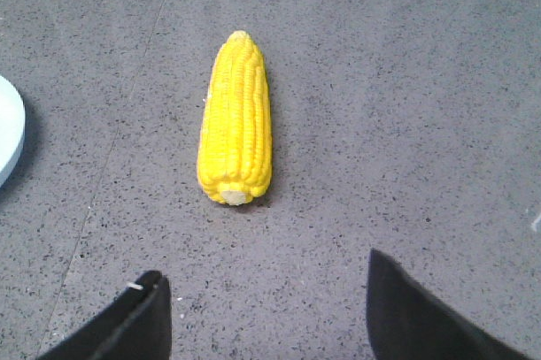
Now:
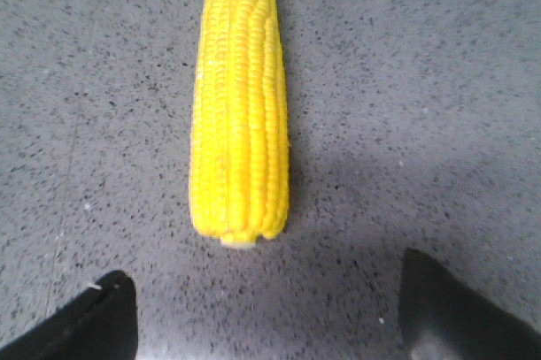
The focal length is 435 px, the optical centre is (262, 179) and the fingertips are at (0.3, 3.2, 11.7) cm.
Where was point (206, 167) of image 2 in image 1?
[211, 138]
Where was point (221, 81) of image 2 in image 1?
[225, 92]
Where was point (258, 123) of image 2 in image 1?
[250, 114]
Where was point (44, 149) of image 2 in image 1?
[87, 152]
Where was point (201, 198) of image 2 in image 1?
[206, 158]
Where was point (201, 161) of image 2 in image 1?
[208, 136]
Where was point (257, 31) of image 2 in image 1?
[250, 69]
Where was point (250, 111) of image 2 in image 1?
[244, 108]
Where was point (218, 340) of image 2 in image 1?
[212, 279]
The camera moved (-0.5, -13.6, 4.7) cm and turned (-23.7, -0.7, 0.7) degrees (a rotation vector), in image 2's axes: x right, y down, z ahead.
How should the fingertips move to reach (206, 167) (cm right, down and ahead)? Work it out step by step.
In image 1: (211, 138)
Lens distortion: small
With the camera's turn undone = (211, 138) rotated by (23.7, 0.7, -0.7) degrees = (208, -62)
Shift in y = -62 − 167 = -229 px
Pixels from centre = -62 − 179 = -241 px
Depth = (focal length × move down − pixels from centre × move ahead) ÷ shift = (435 × (-13.6) − (-241) × 4.7) ÷ (-229) = (-5916 − (-1132.7)) ÷ (-229) = -4783.3 ÷ (-229) = 20.9 cm
Right of the camera = (x − centre x) × depth ÷ focal length = (206 − 262) × 20.9 ÷ 435 = -2.7 cm
Down from the camera = (y − centre y) × depth ÷ focal length = (167 − 179) × 20.9 ÷ 435 = -0.6 cm
From the fingertips = (right, down, depth) − fingertips = (-2.7, -0.6, 20.9) − (0.3, 3.2, 11.7) = (-3.0, -3.8, 9.2) cm
If I closed now, would that point be between the fingertips? no
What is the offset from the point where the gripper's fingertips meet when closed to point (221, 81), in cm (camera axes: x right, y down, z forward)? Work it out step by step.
In image 1: (225, 92)
Lens distortion: small
With the camera's turn undone = (225, 92) rotated by (23.7, 0.7, -0.7) degrees = (221, -125)
Shift in y = -125 − 81 = -206 px
Pixels from centre = -125 − 179 = -304 px
Depth = (focal length × move down − pixels from centre × move ahead) ÷ shift = (435 × (-13.6) − (-304) × 4.7) ÷ (-206) = (-5916 − (-1428.8)) ÷ (-206) = -4487.2 ÷ (-206) = 21.8 cm
Right of the camera = (x − centre x) × depth ÷ focal length = (221 − 262) × 21.8 ÷ 435 = -2.1 cm
Down from the camera = (y − centre y) × depth ÷ focal length = (81 − 179) × 21.8 ÷ 435 = -4.9 cm
From the fingertips = (right, down, depth) − fingertips = (-2.1, -4.9, 21.8) − (0.3, 3.2, 11.7) = (-2.4, -8.1, 10.1) cm
If I closed now, would that point be between the fingertips? no
